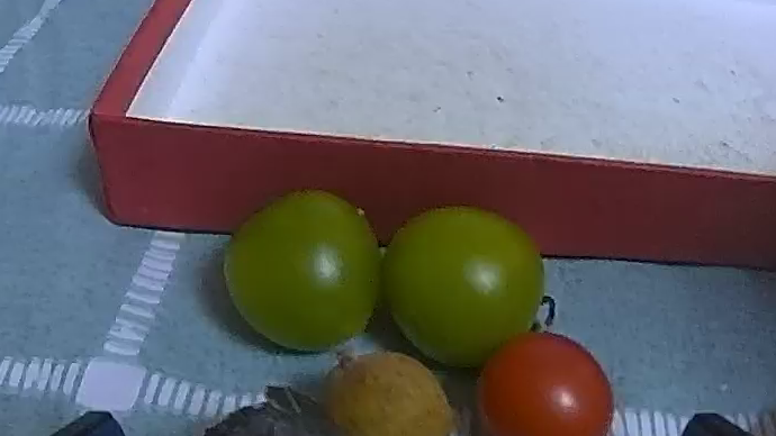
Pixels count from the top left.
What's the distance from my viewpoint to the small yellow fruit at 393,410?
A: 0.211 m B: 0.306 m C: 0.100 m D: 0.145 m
D
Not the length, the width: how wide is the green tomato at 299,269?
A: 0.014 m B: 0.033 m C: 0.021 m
B
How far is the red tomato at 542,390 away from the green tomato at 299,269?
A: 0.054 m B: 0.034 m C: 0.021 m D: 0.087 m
A
